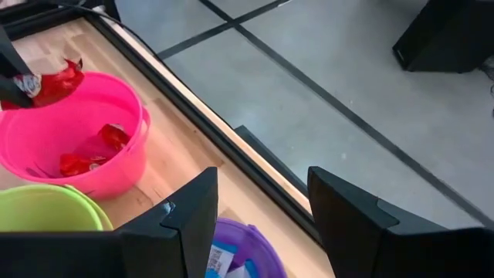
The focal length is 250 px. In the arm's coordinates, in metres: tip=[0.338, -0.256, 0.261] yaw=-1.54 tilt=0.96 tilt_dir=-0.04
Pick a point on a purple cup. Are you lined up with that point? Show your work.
Purple cup: at (234, 234)
Where the gripper would land if lowered straight down: (236, 259)
Error right in the image ≈ -0.005 m
Error up in the image ≈ 0.017 m
Image right, in the arm's axes = (cos(yaw), sin(yaw)) = (cos(-1.54), sin(-1.54)) = (0.031, -1.000)
Image up, in the arm's axes = (-sin(yaw), cos(yaw)) = (1.000, 0.031)
Move = error right × image right + error up × image up = -0.005 × (0.031, -1.000) + 0.017 × (1.000, 0.031) = (0.017, 0.006) m
Target = tip + move = (0.338, -0.256) + (0.017, 0.006) = (0.355, -0.250) m
Length of the move = √(0.017² + 0.006²) = 0.018 m
Lined up (within 0.02 m)? 0.018 < 0.02, so yes
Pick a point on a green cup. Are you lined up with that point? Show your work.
Green cup: at (42, 208)
Where the gripper would land if lowered straight down: (236, 259)
Error right in the image ≈ -0.207 m
Error up in the image ≈ 0.040 m
Image right, in the arm's axes = (cos(yaw), sin(yaw)) = (cos(-1.54), sin(-1.54)) = (0.031, -1.000)
Image up, in the arm's axes = (-sin(yaw), cos(yaw)) = (1.000, 0.031)
Move = error right × image right + error up × image up = -0.207 × (0.031, -1.000) + 0.040 × (1.000, 0.031) = (0.034, 0.208) m
Target = tip + move = (0.338, -0.256) + (0.034, 0.208) = (0.372, -0.048) m
Length of the move = √(0.034² + 0.208²) = 0.211 m
Lined up (within 0.02 m)? 0.211 ≥ 0.02, so no
